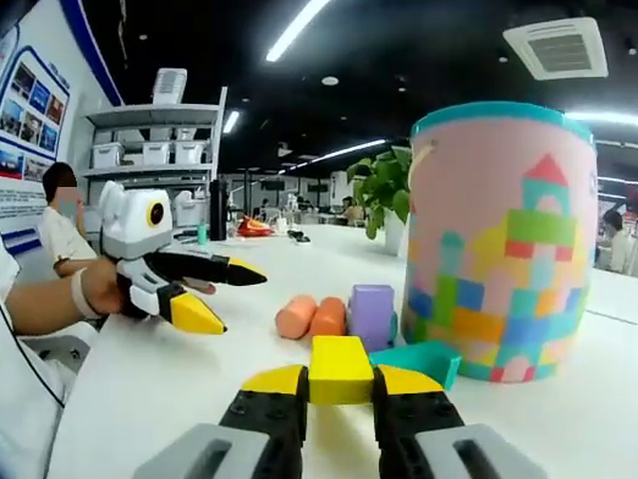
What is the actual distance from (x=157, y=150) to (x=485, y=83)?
149.39 inches

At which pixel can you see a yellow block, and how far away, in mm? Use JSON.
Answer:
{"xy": [341, 369], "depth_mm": 111}

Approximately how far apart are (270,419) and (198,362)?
0.147 meters

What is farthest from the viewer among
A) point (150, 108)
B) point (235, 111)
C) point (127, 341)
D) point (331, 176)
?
point (331, 176)

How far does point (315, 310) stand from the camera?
24.4 cm

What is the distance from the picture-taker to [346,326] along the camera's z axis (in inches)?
8.23

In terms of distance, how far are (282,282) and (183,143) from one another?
231.2cm

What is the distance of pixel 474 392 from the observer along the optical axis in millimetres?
130

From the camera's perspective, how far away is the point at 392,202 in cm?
57.0

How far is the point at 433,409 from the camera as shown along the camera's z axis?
6.2cm

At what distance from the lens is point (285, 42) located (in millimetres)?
2069

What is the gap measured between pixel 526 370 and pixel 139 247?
1.175ft

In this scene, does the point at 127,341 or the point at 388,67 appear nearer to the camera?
the point at 127,341

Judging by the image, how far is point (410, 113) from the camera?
3742 millimetres

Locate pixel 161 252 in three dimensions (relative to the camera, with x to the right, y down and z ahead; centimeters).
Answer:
(-17.7, 1.2, 25.1)

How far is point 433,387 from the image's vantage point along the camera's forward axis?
0.076 m

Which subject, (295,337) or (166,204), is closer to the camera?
(295,337)

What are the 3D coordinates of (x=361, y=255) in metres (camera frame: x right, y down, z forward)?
(0.108, 0.042, 0.653)
